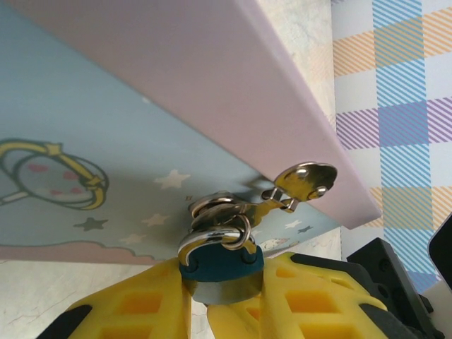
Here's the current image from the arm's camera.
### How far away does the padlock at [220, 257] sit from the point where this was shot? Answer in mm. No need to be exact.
79

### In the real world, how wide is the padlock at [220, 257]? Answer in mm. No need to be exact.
25

